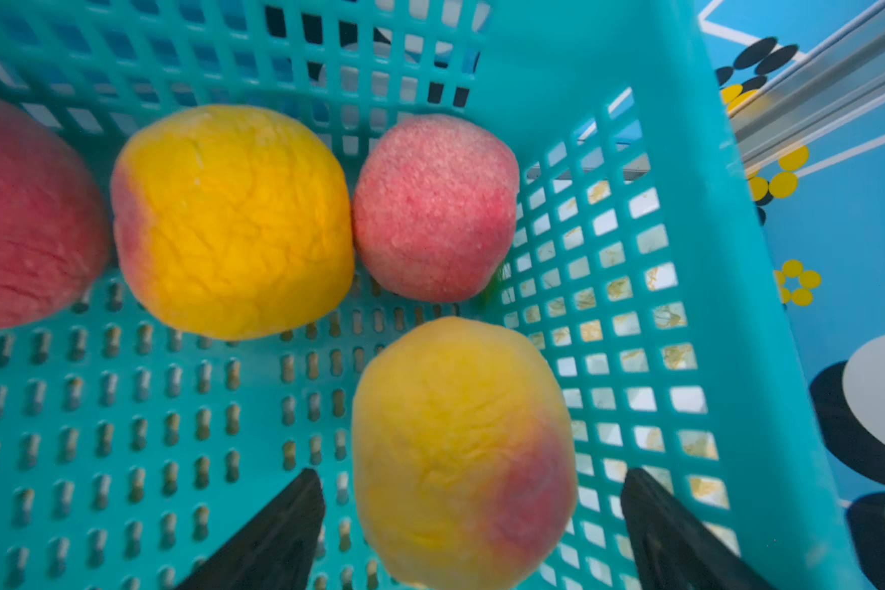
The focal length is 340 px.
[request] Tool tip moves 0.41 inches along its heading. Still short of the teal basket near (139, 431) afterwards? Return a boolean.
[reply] True
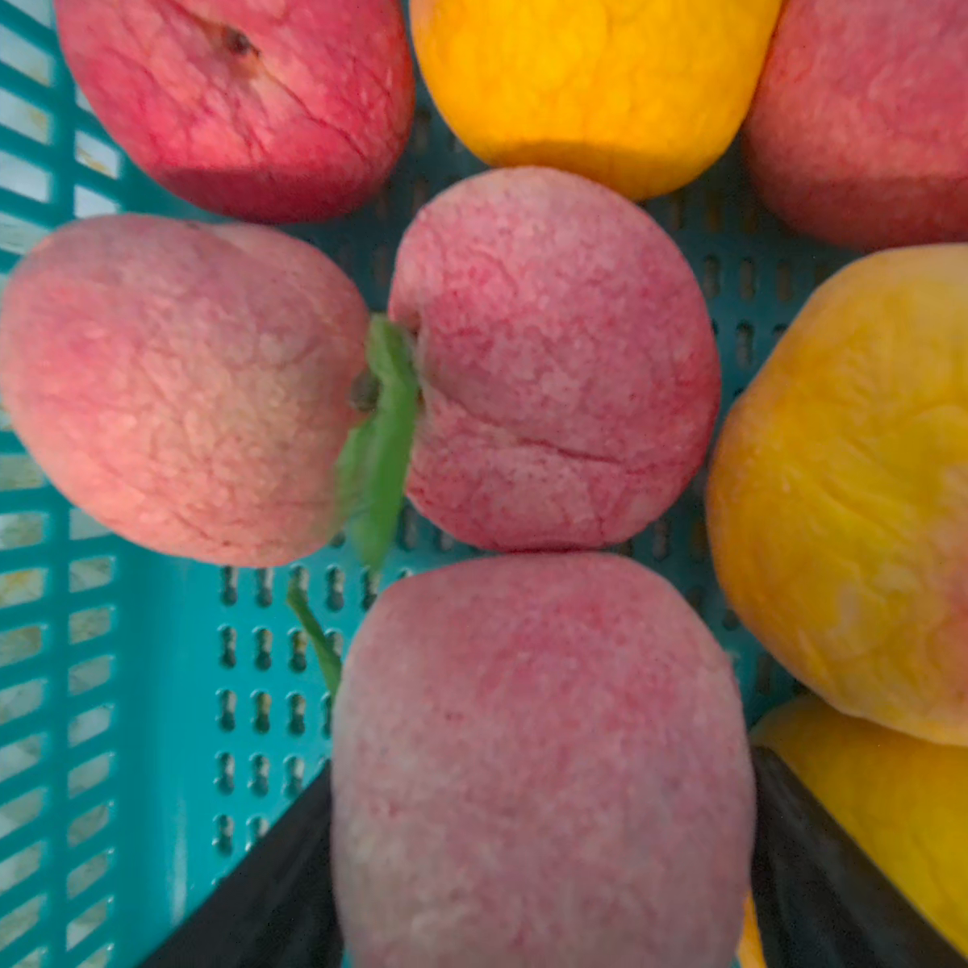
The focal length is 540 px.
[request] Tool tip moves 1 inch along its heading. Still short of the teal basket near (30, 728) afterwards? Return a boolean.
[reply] False
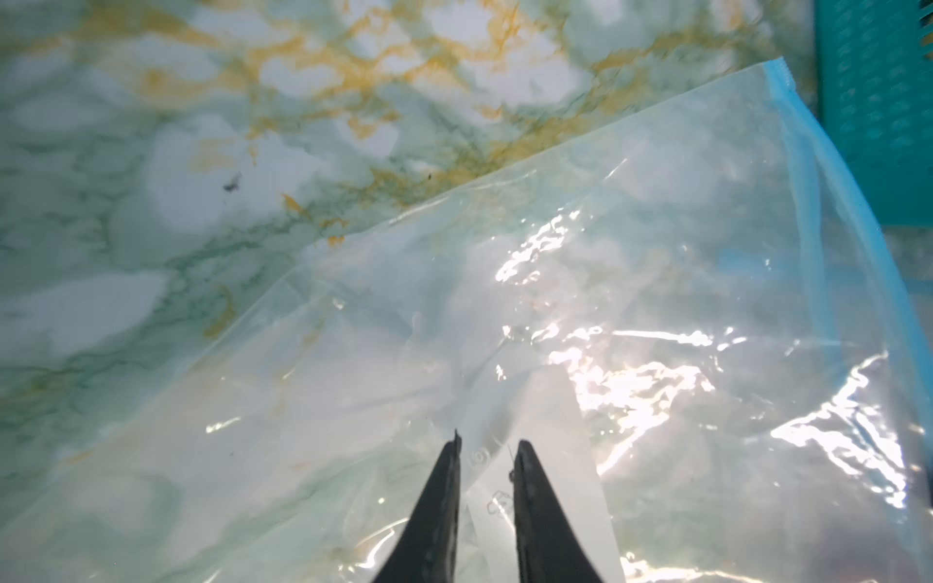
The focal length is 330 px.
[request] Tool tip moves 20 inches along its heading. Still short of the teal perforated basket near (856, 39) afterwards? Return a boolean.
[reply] False
